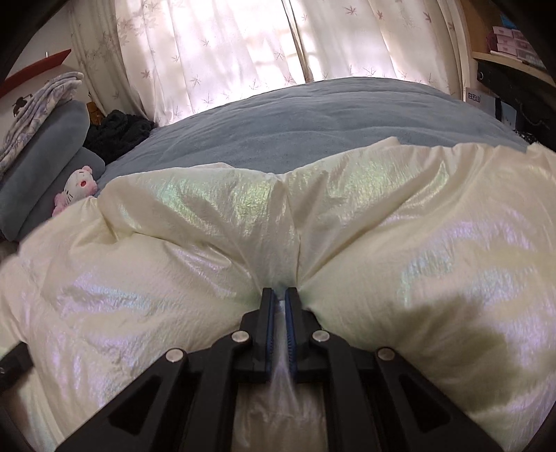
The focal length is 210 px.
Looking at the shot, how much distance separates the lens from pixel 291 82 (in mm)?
884

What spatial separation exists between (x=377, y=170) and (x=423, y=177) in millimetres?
31

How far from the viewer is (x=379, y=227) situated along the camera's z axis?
4.09 inches

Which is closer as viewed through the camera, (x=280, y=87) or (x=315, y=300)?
(x=315, y=300)

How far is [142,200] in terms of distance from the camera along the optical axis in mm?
154

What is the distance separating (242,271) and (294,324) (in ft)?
0.190

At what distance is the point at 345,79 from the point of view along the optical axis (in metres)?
0.746

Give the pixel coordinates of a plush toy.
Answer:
[75, 191]

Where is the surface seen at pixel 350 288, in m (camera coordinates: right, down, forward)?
(0.032, 0.022, 0.090)

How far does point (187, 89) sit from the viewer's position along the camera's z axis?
0.916 metres

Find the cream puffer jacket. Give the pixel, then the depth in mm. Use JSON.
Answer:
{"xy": [215, 223], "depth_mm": 136}

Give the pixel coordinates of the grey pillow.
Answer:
(45, 153)

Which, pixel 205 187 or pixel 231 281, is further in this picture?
pixel 205 187

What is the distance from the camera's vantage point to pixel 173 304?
0.107 metres

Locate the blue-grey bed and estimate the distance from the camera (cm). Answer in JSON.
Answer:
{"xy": [313, 118], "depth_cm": 36.9}

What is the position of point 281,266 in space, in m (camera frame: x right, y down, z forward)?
(0.001, 0.016, 0.124)

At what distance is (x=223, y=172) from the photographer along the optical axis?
0.162m

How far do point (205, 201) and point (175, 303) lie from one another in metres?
0.075

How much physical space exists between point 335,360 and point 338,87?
2.695ft

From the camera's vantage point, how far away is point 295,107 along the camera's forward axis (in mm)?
446

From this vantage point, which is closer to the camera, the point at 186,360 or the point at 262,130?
the point at 186,360
